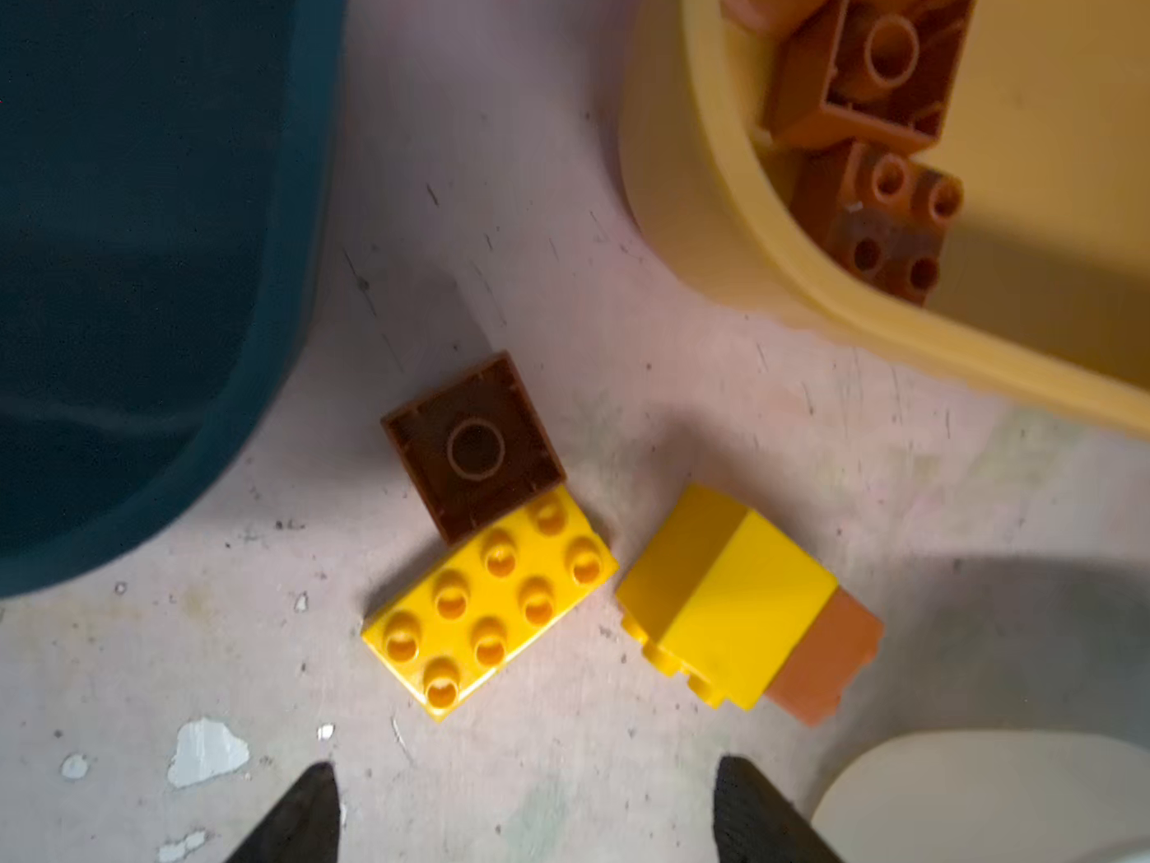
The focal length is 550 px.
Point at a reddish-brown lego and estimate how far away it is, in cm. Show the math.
Location: (477, 454)
Edges: (443, 387), (509, 510)
Size in the image = sqrt((509 - 443)**2 + (510 - 387)**2) = 140 px
Real size ~ 3.1 cm
Distance from the camera = focal length * real size / size in the image = 550 * 3.1 / 140 = 12.2 cm
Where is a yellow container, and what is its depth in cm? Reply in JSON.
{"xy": [1135, 297], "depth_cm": 17.2}
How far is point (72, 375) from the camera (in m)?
0.125
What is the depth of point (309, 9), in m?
0.068
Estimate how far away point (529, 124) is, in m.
0.135
